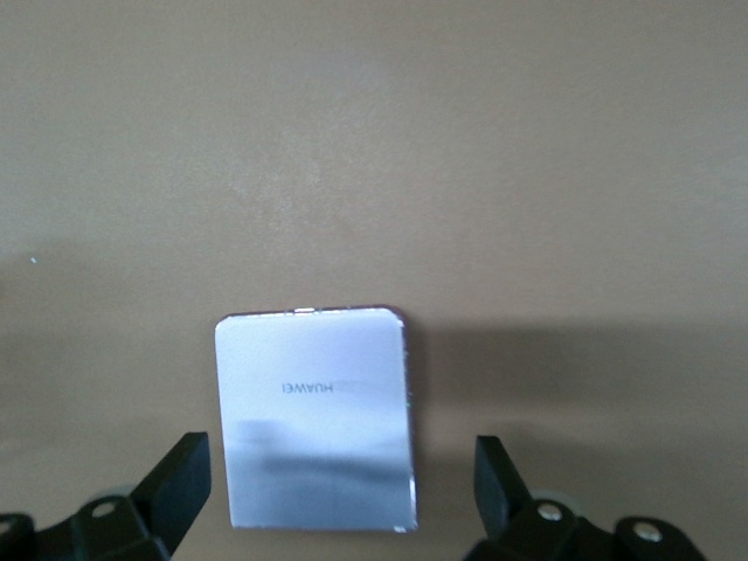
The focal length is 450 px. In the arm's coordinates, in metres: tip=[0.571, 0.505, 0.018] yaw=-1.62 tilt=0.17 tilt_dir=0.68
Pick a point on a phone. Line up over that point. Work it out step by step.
Phone: pixel (317, 414)
Going straight down, the gripper lands at: (352, 436)
Error right in the picture ≈ -0.013 m
Error up in the picture ≈ 0.008 m
Picture right, in the arm's axes = (cos(yaw), sin(yaw)) = (cos(-1.62), sin(-1.62)) = (-0.049, -0.999)
Picture up, in the arm's axes = (-sin(yaw), cos(yaw)) = (0.999, -0.049)
Move = error right × picture right + error up × picture up = -0.013 × (-0.049, -0.999) + 0.008 × (0.999, -0.049) = (0.009, 0.013) m
New position = tip + move = (0.571, 0.505) + (0.009, 0.013) = (0.580, 0.518) m
Distance to move = √(0.009² + 0.013²) = 0.016 m
Lined up already (within 0.02 m)? 0.016 < 0.02, so yes
